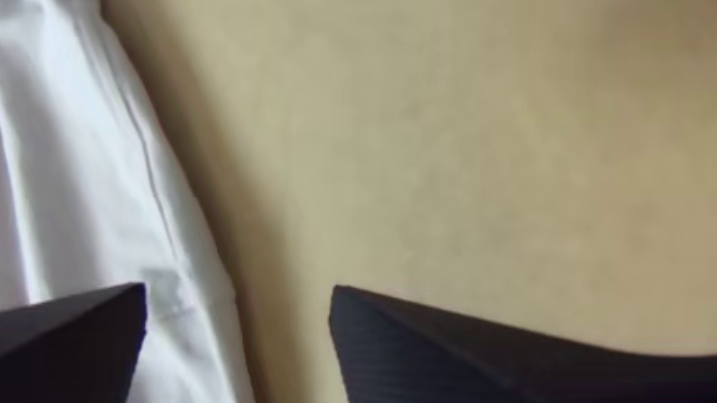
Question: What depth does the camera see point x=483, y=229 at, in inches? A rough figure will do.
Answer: Depth: 7 in.

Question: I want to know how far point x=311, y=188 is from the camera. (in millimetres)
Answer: Roughly 181 mm from the viewpoint.

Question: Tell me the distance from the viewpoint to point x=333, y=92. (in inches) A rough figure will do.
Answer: It's about 7 in away.

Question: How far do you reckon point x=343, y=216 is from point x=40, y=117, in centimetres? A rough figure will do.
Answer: approx 14 cm

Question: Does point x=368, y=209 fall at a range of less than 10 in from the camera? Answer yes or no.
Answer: Yes

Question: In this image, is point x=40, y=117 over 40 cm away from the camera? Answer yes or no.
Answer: No

